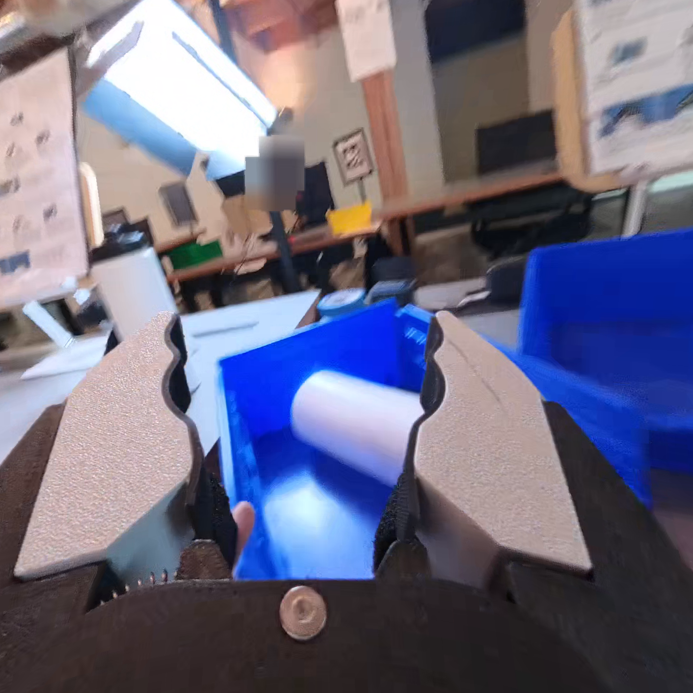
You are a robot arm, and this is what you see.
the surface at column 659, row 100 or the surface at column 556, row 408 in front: the surface at column 556, row 408
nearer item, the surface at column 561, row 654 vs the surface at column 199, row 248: the surface at column 561, row 654
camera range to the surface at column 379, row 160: 269.2 cm
